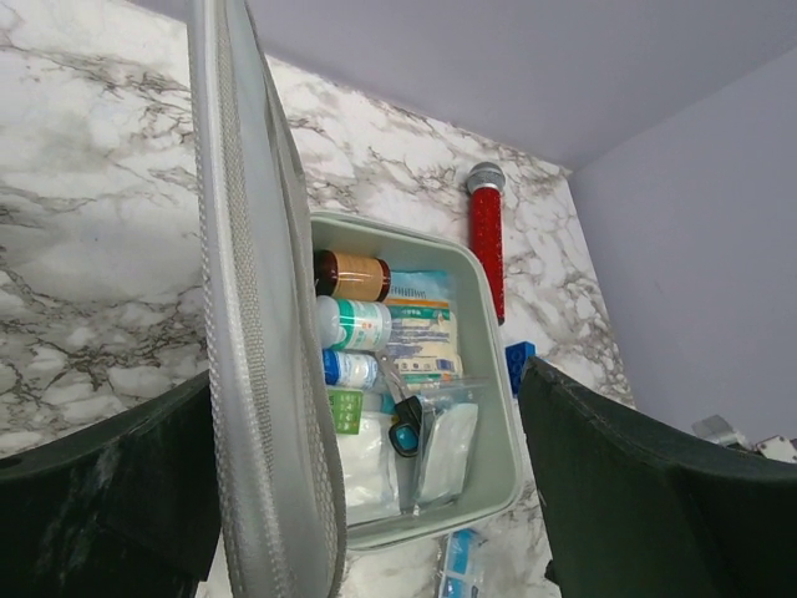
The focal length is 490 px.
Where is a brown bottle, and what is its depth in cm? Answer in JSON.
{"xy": [344, 277], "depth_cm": 42.4}
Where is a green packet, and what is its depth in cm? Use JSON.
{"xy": [344, 401], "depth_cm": 39.5}
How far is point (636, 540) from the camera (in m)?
0.072
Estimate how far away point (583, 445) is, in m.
0.094
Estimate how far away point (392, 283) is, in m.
0.498
